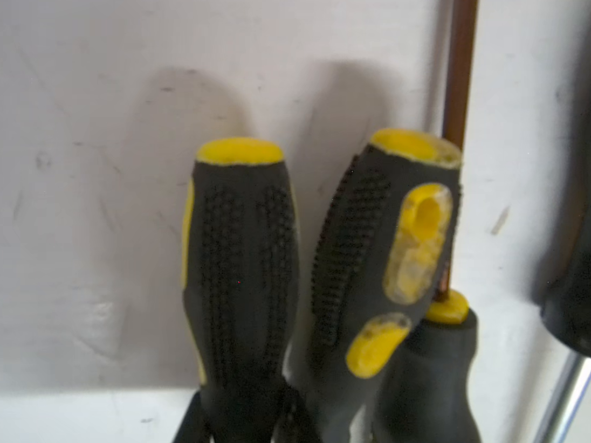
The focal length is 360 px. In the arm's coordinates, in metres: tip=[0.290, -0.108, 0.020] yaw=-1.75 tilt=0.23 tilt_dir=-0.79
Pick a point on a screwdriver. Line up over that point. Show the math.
Screwdriver: pixel (240, 262)
Where the gripper would land: (243, 402)
Error right in the picture ≈ -0.002 m
Error up in the picture ≈ 0.046 m
Picture right, in the arm's axes = (cos(yaw), sin(yaw)) = (cos(-1.75), sin(-1.75)) = (-0.178, -0.984)
Picture up, in the arm's axes = (-sin(yaw), cos(yaw)) = (0.984, -0.178)
Move = error right · picture right + error up · picture up = -0.002 · (-0.178, -0.984) + 0.046 · (0.984, -0.178) = (0.046, -0.006) m
Goal = tip + move = (0.290, -0.108) + (0.046, -0.006) = (0.336, -0.114) m
Distance to move = √(0.046² + (-0.006)²) = 0.046 m
Lined up already (within 0.02 m)? 0.046 ≥ 0.02, so no
